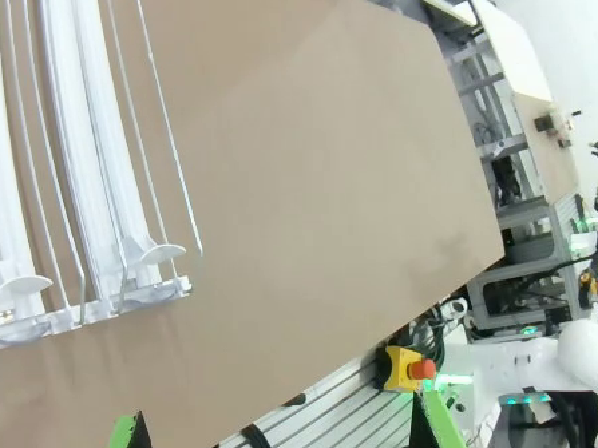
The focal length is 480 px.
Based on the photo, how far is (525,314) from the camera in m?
2.829

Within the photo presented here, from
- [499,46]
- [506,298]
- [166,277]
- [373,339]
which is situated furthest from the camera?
[506,298]

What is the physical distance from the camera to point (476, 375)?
934 mm

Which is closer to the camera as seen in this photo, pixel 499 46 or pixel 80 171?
pixel 80 171

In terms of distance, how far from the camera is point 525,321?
2.815 metres

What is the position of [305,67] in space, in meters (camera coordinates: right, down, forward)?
(0.012, -0.235, 0.701)

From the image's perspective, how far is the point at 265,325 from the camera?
1.713 feet

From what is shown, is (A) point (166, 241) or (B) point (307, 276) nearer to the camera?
(A) point (166, 241)

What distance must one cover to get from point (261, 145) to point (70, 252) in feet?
0.927

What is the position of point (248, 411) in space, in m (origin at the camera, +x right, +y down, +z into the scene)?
(-0.052, 0.195, 0.475)

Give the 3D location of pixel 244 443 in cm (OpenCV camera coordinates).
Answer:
(-7.5, 30.6, 62.5)

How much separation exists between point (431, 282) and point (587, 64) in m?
4.018

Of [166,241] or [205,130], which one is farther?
[205,130]

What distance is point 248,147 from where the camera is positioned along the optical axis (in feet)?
1.873

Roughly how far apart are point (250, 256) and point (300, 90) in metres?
0.275

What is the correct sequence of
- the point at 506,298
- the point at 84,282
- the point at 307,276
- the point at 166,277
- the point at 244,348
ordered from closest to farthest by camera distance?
1. the point at 84,282
2. the point at 166,277
3. the point at 244,348
4. the point at 307,276
5. the point at 506,298

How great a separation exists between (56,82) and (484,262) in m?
0.906

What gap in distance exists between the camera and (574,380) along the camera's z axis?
2.635 ft

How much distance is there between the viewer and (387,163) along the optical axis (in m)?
0.800

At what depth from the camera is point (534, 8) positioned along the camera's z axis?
390.7 cm

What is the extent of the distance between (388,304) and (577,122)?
160.97 inches

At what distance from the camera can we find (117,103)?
454mm

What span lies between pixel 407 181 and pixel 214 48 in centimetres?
41.7
